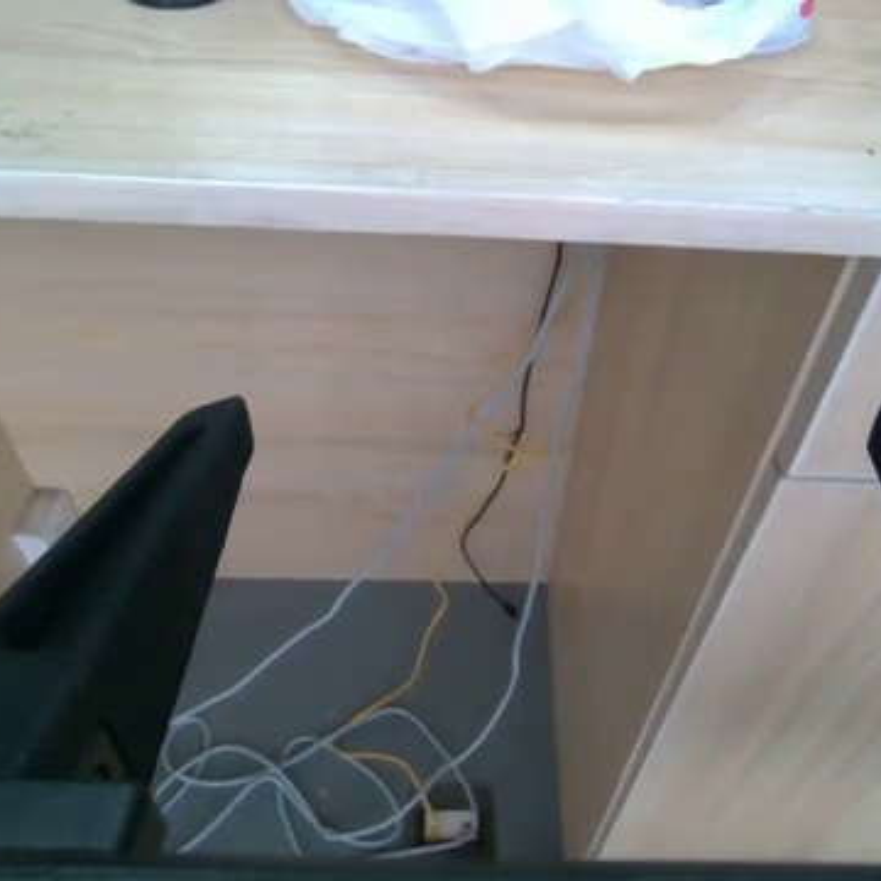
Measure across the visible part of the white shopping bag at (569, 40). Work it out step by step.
True span ≈ 22.7 cm
Opposite edges: (348, 40), (803, 40)
Apparent span = 803 − 348 = 455 px
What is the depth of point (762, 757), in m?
0.661
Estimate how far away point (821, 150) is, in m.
0.349
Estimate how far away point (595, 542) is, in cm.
89.3
